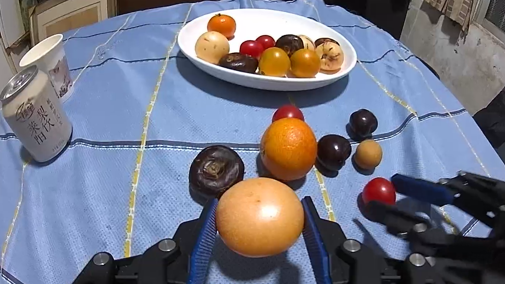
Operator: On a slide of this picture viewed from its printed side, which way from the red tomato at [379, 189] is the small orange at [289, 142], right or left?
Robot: left
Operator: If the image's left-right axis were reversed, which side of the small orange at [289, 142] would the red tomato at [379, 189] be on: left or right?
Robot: left
